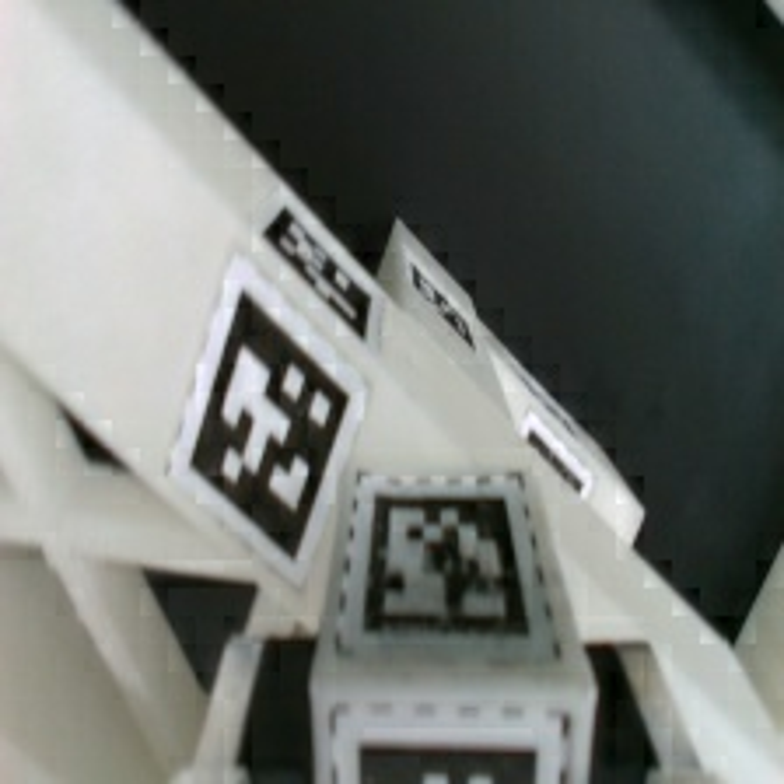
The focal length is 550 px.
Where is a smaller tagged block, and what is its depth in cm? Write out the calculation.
Position in the image: (449, 649)
Opposite edges: (323, 630), (572, 630)
Size in the image = 572 - 323 = 249 px
Actual size ≈ 2.9 cm
Distance = focal length × actual size / size in the image = 550 × 2.9 / 249 = 6.4 cm
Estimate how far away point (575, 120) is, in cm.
17.9
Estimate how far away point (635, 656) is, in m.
0.08
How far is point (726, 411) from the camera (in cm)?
20.0
